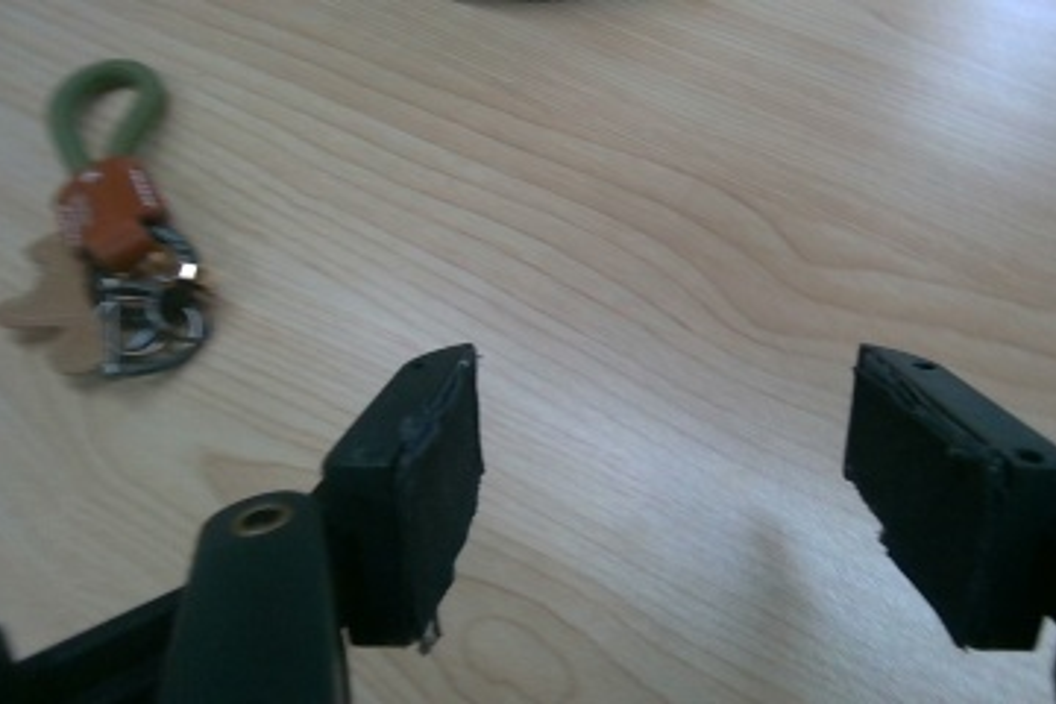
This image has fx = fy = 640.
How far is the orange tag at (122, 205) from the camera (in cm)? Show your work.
Real size ≈ 2.6 cm
Endpoints: (76, 246), (151, 181)
Apparent size = √((151 − 76)² + (246 − 181)²) = 99 px
Depth = focal length × real size ÷ apparent size = 640 × 2.6 ÷ 99 = 16.8 cm
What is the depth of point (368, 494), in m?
0.066
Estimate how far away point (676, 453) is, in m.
0.148
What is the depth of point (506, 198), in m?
0.187
